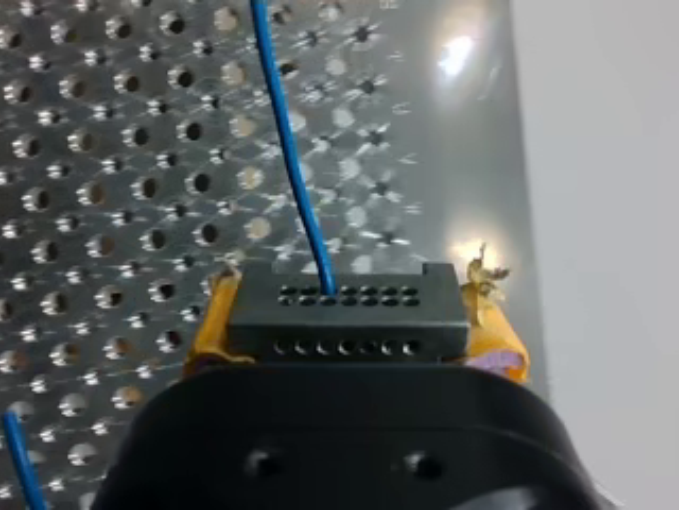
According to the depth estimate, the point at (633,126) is 27.1cm from the camera.
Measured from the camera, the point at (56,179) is 24.3cm away.
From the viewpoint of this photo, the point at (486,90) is 25.9cm away.
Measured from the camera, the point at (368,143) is 25.5cm away.
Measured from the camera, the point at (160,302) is 25.0cm away.
